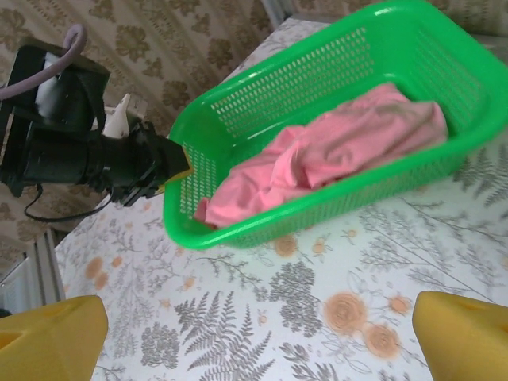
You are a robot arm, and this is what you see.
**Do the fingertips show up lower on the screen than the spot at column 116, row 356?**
No

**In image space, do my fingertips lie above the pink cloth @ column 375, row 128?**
No

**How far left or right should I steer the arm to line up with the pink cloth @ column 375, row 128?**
Right: 5.1 inches

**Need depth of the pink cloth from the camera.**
Approximately 13.2 inches

